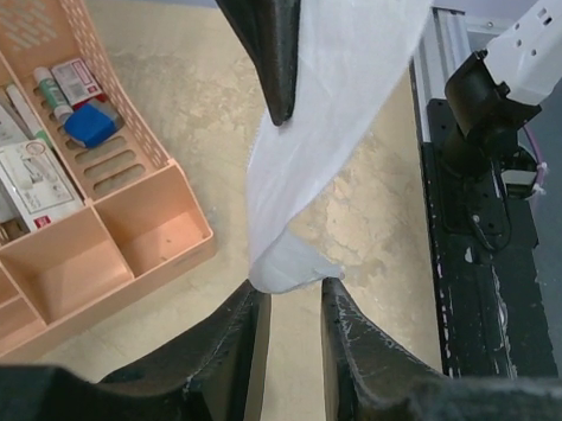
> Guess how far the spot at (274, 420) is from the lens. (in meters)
0.413 m
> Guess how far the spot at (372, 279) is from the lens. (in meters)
0.485 m
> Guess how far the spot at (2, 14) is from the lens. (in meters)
0.504 m
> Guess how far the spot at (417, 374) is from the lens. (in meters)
0.071 m
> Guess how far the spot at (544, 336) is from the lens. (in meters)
0.453 m
